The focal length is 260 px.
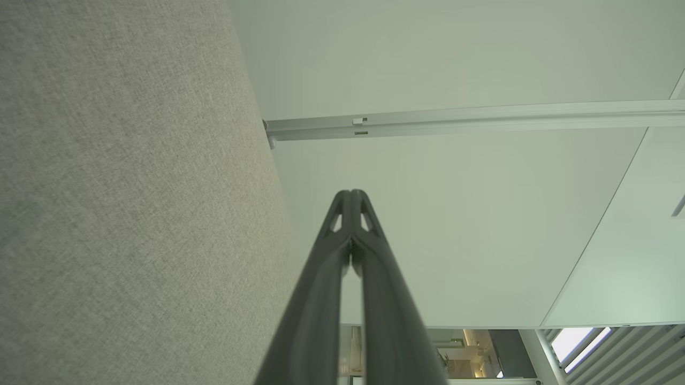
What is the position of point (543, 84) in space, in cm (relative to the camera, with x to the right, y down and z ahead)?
(44.2, -22.0, 56.8)

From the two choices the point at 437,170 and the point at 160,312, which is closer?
the point at 160,312

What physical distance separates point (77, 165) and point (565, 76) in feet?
2.569

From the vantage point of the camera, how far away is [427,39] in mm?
546

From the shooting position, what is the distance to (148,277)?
16.2cm

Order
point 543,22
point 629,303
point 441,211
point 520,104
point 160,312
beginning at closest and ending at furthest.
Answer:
point 160,312 → point 543,22 → point 520,104 → point 441,211 → point 629,303

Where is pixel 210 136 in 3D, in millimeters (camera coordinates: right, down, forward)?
(-118, -41, 228)

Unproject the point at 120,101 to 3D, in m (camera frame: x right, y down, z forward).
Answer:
(-0.129, -0.047, 0.146)

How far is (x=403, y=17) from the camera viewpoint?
52.9 cm

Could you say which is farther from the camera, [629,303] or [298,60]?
[629,303]

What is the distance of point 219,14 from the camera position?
252mm

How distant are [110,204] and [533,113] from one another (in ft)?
2.441

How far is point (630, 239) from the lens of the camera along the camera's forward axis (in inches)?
32.26

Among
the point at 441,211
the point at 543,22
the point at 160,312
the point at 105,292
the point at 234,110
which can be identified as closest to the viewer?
the point at 105,292

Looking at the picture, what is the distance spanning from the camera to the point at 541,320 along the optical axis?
3.376 ft

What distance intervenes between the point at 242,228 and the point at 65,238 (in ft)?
0.543

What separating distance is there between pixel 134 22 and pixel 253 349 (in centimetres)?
32.1

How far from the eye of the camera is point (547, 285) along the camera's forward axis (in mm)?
920

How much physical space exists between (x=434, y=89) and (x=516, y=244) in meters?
0.590

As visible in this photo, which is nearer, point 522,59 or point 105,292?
point 105,292

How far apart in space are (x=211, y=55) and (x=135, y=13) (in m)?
0.082

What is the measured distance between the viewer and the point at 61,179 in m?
0.116

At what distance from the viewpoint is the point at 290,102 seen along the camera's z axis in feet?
2.115
